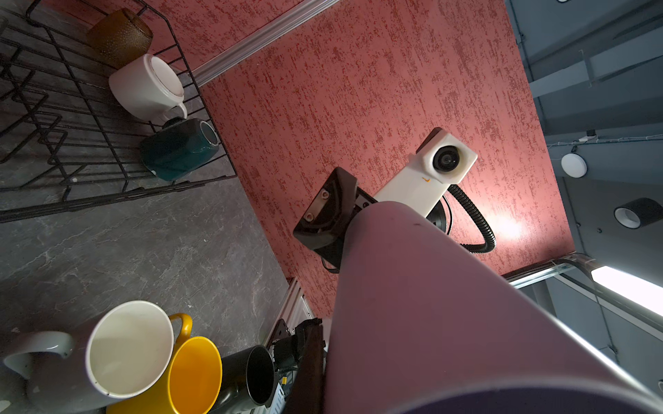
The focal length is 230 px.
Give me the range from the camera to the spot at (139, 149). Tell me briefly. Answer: 16.5 inches.
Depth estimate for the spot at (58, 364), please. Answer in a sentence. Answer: It's roughly 7.8 inches from the lens.
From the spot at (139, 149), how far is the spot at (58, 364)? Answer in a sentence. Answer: They're about 13.0 inches apart.
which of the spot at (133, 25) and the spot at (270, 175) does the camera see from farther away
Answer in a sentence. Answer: I'd go with the spot at (270, 175).
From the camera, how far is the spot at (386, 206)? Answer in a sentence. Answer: The depth is 5.9 inches.
